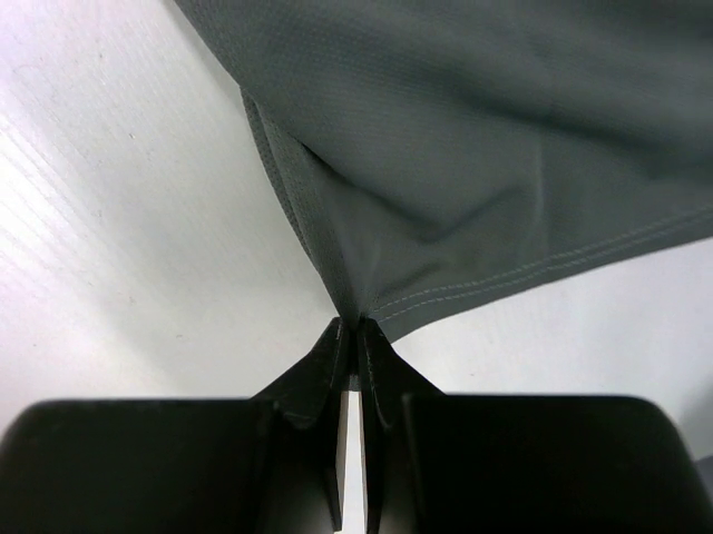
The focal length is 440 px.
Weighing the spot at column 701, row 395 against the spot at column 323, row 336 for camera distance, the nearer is the spot at column 323, row 336.
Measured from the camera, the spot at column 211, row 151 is 12.6 cm away.
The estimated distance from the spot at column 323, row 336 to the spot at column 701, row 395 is 28.2 cm.
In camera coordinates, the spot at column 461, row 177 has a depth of 14.4 cm.
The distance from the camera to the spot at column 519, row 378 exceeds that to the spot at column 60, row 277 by 8.5 cm.
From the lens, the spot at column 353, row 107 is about 12.2 cm away.
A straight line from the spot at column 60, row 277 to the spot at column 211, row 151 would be 6.7 cm long.
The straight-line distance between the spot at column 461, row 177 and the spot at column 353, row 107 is 4.5 cm.
